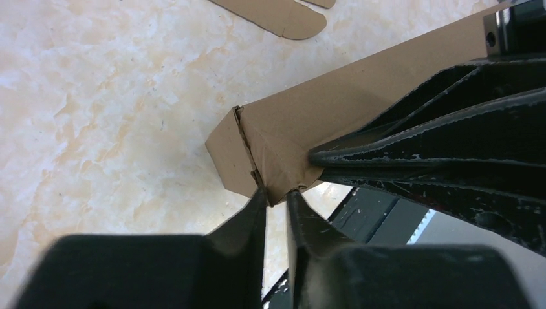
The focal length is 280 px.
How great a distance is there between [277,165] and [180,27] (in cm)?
26.8

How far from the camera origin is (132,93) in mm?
308

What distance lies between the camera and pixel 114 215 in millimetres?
296

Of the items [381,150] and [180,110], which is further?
[180,110]

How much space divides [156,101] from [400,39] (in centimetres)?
37.0

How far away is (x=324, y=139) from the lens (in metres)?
0.149

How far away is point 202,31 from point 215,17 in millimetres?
25

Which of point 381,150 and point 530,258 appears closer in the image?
point 381,150

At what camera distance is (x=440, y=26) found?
1.504 feet

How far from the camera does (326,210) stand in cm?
37.3

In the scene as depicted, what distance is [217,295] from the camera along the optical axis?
0.030 m

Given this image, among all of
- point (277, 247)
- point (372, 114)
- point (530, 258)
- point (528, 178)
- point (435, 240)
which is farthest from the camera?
point (530, 258)

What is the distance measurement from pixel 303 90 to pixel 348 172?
0.061 m

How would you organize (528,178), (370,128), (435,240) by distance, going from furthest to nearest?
(435,240) → (370,128) → (528,178)

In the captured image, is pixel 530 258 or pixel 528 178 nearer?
pixel 528 178

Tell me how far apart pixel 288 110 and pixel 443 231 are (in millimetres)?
401

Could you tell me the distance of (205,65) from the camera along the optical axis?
0.334 meters

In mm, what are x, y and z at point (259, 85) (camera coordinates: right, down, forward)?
(-17, -88, 354)

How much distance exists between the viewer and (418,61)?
0.184 metres

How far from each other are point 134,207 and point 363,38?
37.8 cm

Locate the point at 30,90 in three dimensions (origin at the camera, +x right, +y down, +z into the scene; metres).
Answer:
(-0.241, -0.064, 0.279)

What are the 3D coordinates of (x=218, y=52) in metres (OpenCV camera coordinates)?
(-0.066, -0.124, 0.340)

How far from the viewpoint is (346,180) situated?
0.419ft
